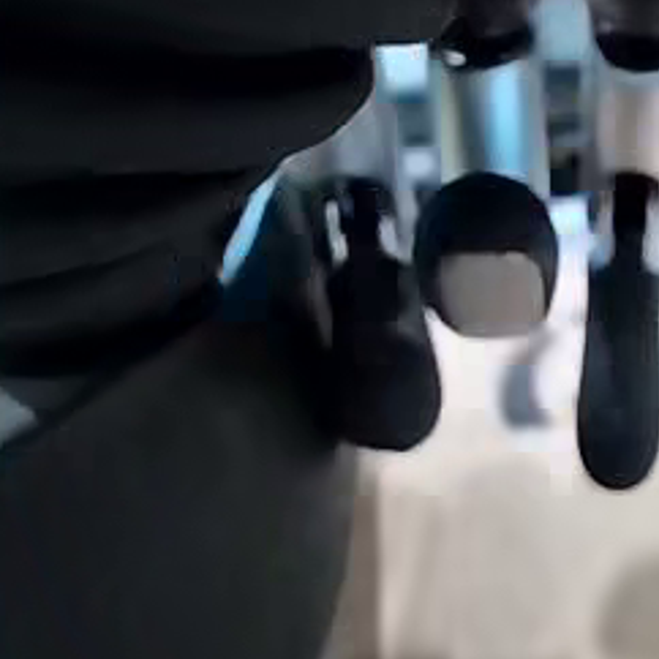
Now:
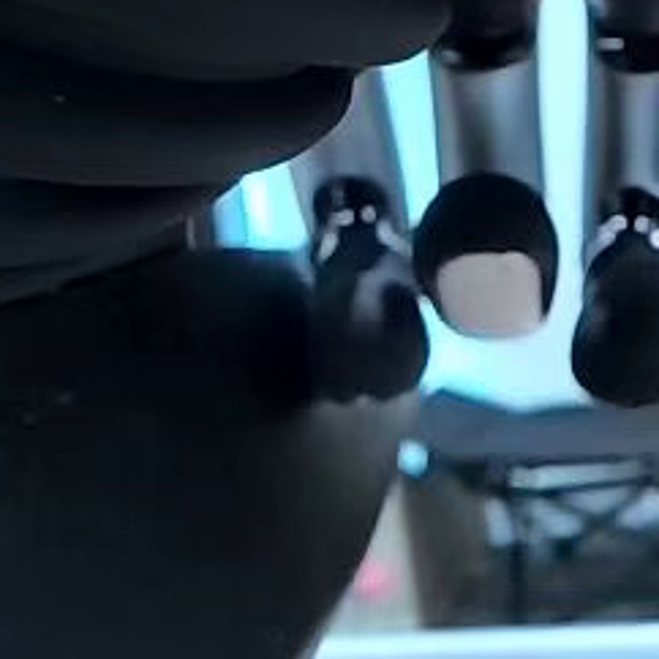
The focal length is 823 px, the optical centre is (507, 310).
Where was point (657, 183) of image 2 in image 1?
moved
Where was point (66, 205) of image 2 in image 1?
on the gripper
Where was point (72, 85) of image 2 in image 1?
on the gripper
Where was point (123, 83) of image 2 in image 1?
on the gripper
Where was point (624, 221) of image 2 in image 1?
moved
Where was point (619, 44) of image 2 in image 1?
on the gripper
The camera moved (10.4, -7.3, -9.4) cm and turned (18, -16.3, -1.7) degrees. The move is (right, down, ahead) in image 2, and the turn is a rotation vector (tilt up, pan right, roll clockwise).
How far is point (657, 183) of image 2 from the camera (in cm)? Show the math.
In image 1: it moved, so can't triangulate
Depth by eye ≈ 12.2 cm
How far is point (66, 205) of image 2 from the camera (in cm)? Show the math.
In image 1: it moves with the camera, so can't triangulate
Depth by eye ≈ 8.0 cm
